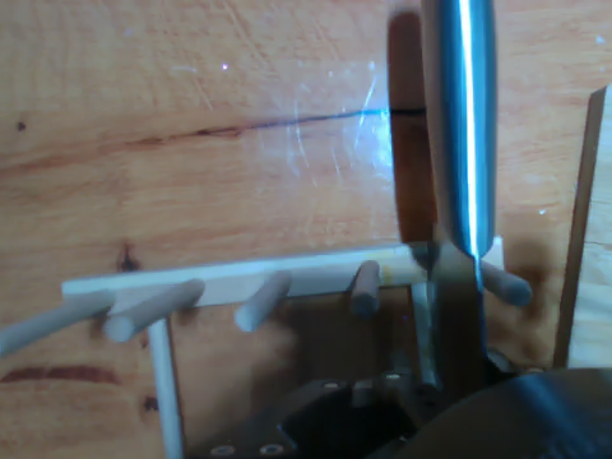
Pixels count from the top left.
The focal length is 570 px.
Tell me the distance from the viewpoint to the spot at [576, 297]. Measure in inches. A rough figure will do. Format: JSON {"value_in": 11}
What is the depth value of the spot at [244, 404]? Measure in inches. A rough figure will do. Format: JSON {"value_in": 12}
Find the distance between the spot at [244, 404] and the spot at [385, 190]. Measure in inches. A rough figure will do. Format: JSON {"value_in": 5}
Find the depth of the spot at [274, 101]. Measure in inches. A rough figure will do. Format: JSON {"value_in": 11}
